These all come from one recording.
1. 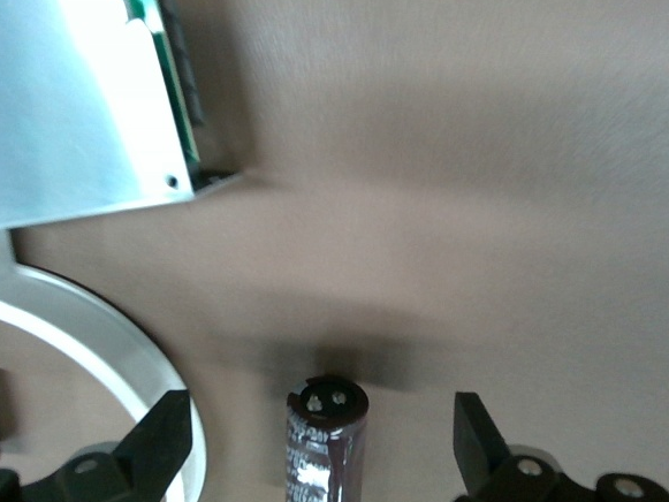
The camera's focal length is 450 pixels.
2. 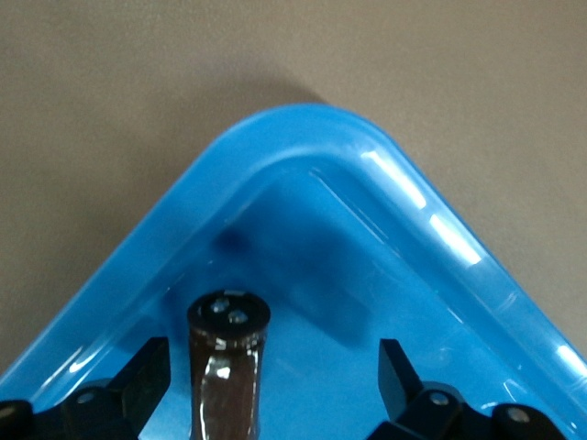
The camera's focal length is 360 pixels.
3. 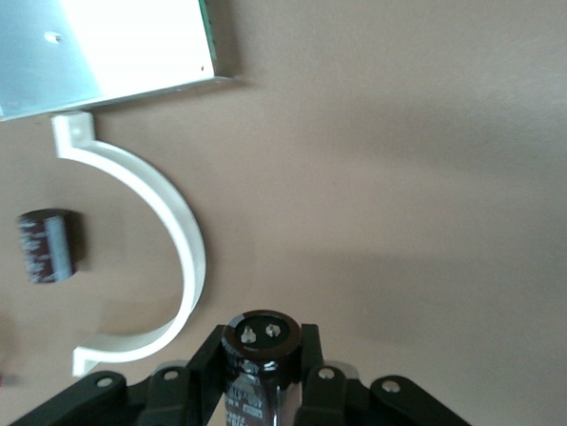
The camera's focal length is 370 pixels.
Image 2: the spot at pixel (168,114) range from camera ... 0.120 meters
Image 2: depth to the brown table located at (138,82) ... 0.115 meters
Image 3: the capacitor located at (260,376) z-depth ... 0.128 meters
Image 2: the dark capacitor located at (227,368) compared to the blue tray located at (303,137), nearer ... the blue tray
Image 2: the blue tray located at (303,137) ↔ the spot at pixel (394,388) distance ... 0.093 meters
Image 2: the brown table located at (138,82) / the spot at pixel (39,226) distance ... 0.065 meters
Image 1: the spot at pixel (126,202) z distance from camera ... 0.123 meters
